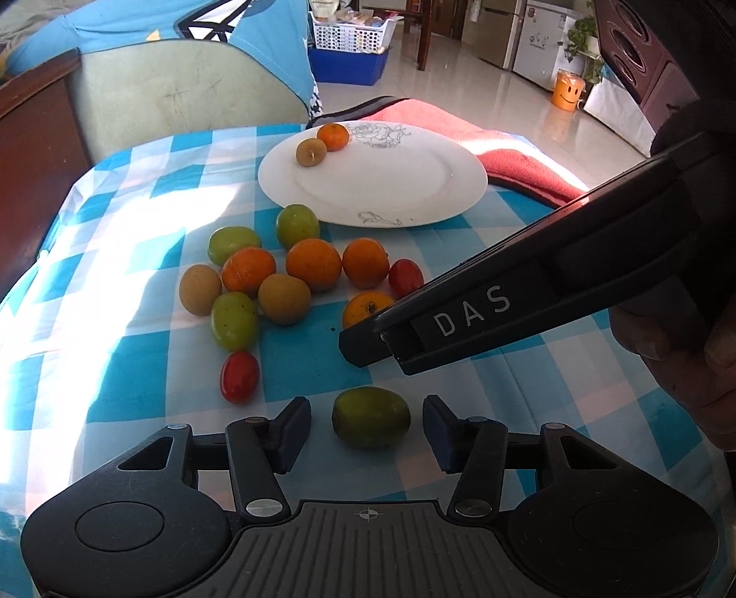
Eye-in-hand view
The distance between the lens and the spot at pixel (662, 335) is 84 mm.
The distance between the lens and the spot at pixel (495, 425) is 94 mm.
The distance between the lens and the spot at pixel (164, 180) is 318 mm.
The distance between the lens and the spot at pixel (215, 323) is 173 mm.
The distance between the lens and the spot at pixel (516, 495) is 142 mm.
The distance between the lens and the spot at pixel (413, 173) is 312 mm.
